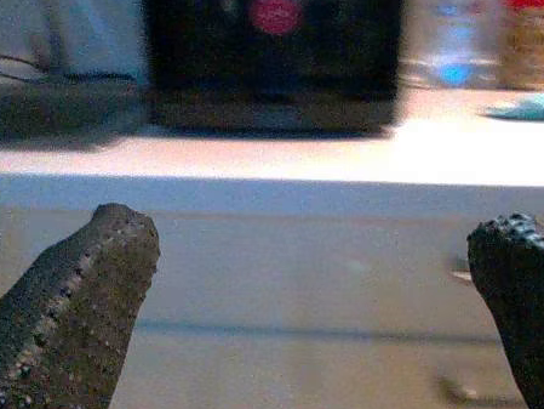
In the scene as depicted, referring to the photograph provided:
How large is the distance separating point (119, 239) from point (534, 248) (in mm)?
71

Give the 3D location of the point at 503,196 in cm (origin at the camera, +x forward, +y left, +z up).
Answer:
(37.3, -18.0, 0.7)

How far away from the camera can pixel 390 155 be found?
1.384ft

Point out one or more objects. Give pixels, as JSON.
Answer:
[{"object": "clear bottle", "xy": [452, 9]}]

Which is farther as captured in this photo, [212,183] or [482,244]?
[212,183]

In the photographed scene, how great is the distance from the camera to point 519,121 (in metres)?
0.526

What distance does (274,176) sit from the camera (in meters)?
0.385

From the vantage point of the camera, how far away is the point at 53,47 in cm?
86.9

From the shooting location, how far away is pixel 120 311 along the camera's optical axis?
3.34 inches

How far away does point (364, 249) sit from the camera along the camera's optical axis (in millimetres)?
400

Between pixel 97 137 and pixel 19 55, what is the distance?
50.6 cm

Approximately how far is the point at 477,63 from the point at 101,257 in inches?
32.91

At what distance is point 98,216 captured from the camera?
90 mm

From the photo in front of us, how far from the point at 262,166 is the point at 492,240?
1.048 feet

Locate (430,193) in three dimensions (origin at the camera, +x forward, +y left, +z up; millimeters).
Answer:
(378, -124, 9)

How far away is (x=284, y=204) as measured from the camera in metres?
0.390

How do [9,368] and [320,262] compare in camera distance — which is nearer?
[9,368]

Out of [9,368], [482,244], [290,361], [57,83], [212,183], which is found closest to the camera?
[9,368]
